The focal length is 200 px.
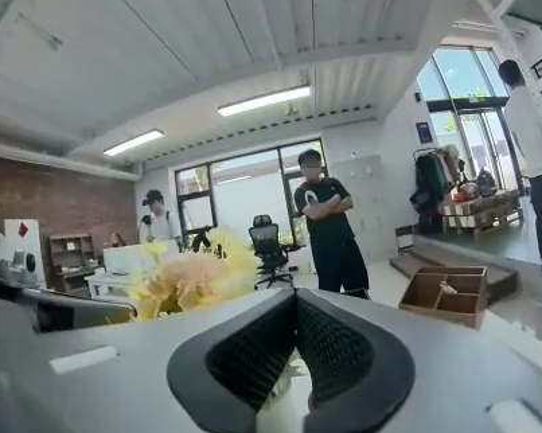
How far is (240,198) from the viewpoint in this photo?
4236mm

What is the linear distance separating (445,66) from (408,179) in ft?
10.489

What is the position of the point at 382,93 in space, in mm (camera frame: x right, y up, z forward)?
(1804, 1996, 2636)

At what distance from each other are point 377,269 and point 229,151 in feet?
11.290

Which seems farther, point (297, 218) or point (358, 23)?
point (297, 218)

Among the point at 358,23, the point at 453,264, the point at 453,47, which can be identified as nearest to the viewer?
the point at 358,23

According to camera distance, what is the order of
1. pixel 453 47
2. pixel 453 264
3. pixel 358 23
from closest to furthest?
pixel 358 23, pixel 453 264, pixel 453 47

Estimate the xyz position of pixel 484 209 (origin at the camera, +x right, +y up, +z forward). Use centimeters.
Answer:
(276.8, -0.6, 182.6)

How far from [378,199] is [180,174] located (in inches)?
164.89

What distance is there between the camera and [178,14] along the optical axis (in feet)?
3.748

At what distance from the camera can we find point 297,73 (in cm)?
217.0

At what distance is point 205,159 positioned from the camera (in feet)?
13.678

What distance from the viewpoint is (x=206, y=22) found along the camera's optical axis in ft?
4.211

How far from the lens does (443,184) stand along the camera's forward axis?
98.91 inches

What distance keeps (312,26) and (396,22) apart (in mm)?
921

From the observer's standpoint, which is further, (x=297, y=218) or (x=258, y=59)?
(x=297, y=218)

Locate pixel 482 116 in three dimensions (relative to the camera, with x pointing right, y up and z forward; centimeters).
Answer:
(462.5, 208.1, 271.8)

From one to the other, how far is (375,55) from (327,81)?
2.792 ft

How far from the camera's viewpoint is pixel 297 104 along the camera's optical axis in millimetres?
2950

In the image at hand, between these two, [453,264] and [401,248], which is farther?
[401,248]

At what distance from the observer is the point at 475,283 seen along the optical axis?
0.339 meters

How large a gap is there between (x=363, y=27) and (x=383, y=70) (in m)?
0.974

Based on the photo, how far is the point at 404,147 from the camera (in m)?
3.093
